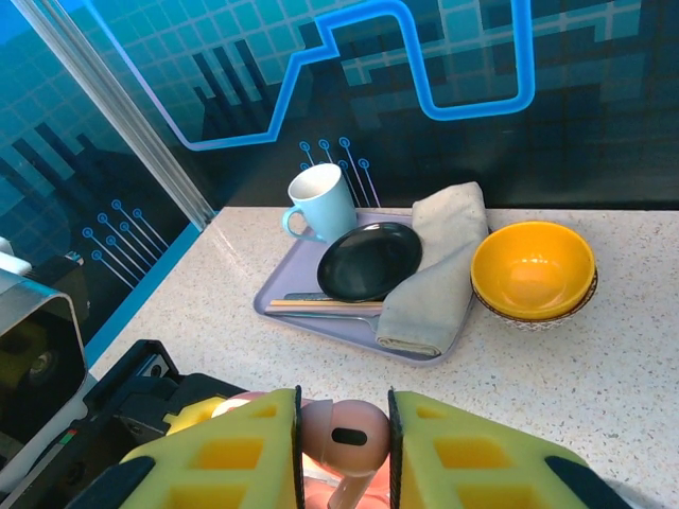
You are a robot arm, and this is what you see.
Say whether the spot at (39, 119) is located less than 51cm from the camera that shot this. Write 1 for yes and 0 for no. 0
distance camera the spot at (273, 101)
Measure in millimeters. 614mm
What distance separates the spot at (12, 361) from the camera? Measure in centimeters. 10.9cm
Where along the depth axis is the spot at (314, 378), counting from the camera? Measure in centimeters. 49.8cm
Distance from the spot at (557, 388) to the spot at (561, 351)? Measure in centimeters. 4.1cm
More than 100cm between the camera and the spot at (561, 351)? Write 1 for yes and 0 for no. 0
